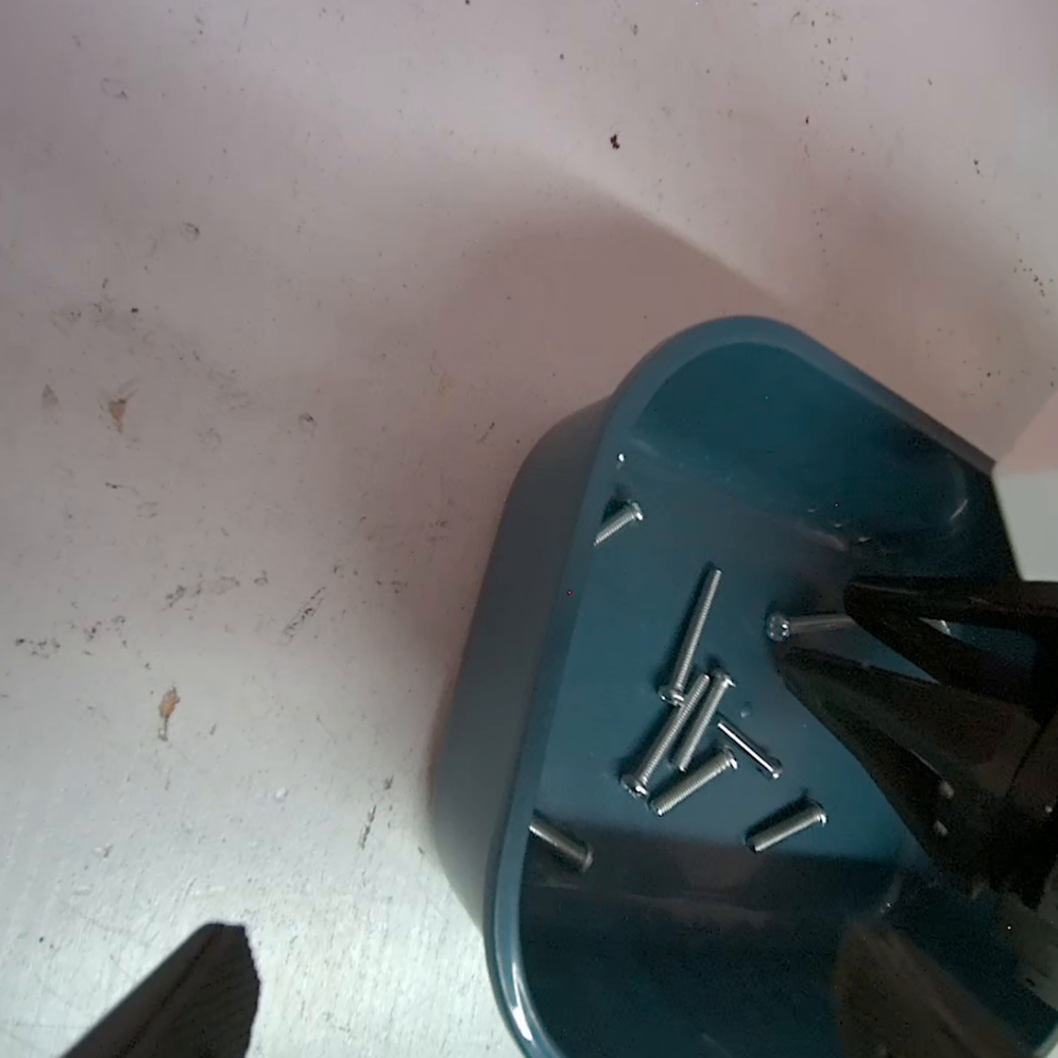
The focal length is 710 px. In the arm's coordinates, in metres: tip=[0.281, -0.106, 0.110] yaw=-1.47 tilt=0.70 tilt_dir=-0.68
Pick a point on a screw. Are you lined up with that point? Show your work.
Screw: at (718, 767)
Going straight down, the gripper lands at: (340, 779)
Gap right in the picture ≈ 0.121 m
Gap up in the picture ≈ -0.012 m
Picture right, in the arm's axes = (cos(yaw), sin(yaw)) = (cos(-1.47), sin(-1.47)) = (0.101, -0.995)
Picture up, in the arm's axes = (-sin(yaw), cos(yaw)) = (0.995, 0.101)
Move = gap right · picture right + gap up · picture up = 0.121 · (0.101, -0.995) + (-0.012) · (0.995, 0.101) = (0.000, -0.122) m
New position = tip + move = (0.281, -0.106) + (0.000, -0.122) = (0.281, -0.228) m
Length of the move = √(0.000² + (-0.122)²) = 0.122 m
Lined up (within 0.02 m)? 0.122 ≥ 0.02, so no
